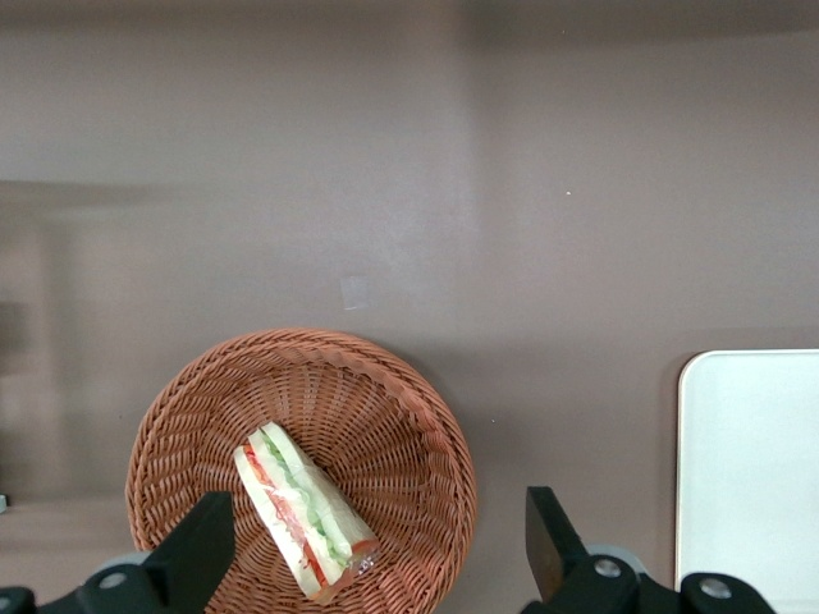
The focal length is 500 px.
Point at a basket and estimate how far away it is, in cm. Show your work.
Location: (360, 409)
Edges: (129, 471), (472, 471)
Size in the image = 472 − 129 = 343 px
Actual size ≈ 29.2 cm
Depth = focal length × actual size / size in the image = 500 × 29.2 / 343 = 42.6 cm
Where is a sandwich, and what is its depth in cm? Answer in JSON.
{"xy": [328, 546], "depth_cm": 36.0}
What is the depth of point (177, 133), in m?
0.460
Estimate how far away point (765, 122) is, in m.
0.457
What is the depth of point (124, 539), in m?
0.482
